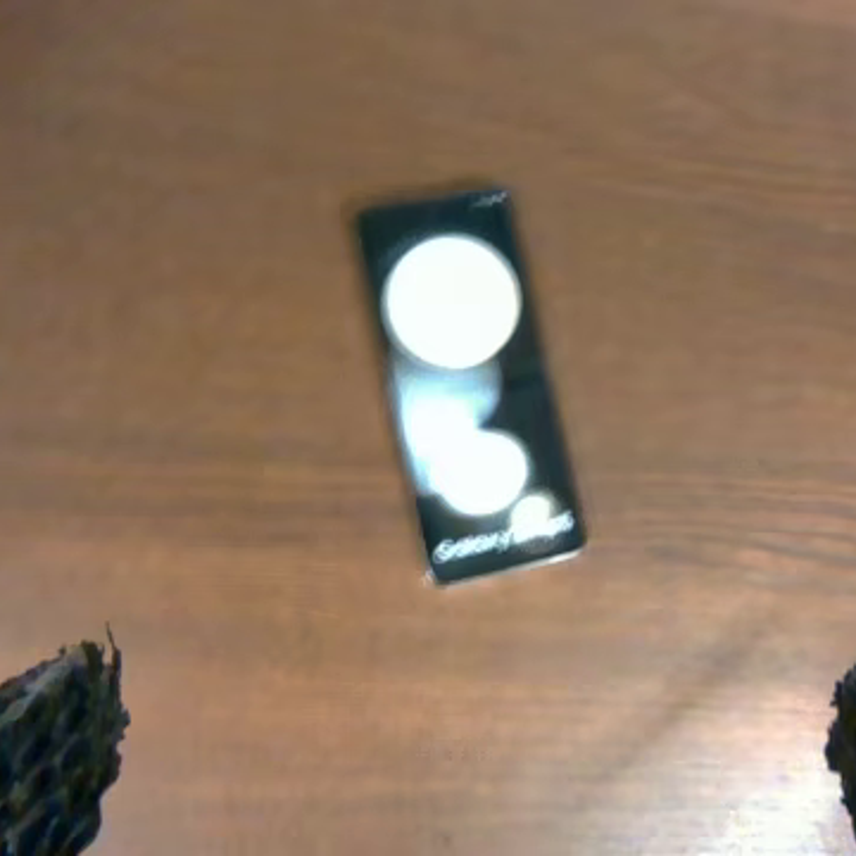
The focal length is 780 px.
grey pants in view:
No
pixel of the phone:
(467, 388)
